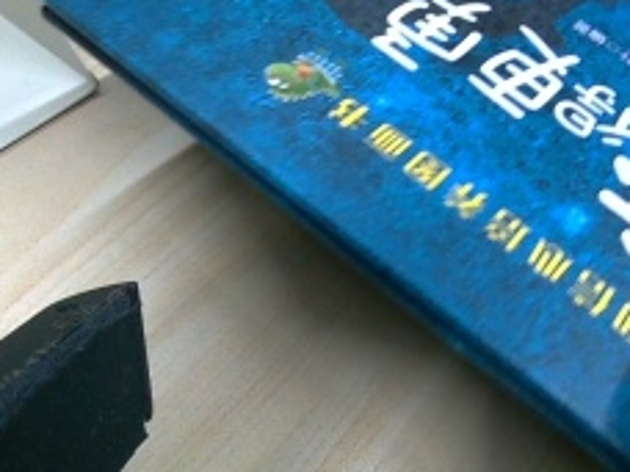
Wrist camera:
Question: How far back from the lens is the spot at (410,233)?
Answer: 4 inches

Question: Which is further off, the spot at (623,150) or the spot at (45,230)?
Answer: The spot at (45,230)

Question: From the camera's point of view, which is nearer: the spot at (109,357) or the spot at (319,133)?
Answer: The spot at (109,357)

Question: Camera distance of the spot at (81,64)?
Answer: 7 inches

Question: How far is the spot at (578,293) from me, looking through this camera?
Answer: 4 inches

